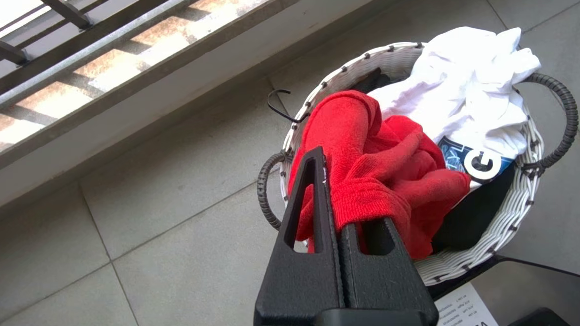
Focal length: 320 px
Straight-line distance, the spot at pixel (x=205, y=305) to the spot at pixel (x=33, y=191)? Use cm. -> about 50.4 centimeters
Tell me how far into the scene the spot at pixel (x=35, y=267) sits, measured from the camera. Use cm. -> about 86.4 centimeters
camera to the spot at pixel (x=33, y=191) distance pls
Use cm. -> about 80.2 centimeters
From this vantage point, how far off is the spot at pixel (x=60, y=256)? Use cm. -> about 86.2 centimeters
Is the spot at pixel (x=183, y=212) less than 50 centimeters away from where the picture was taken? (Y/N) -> N
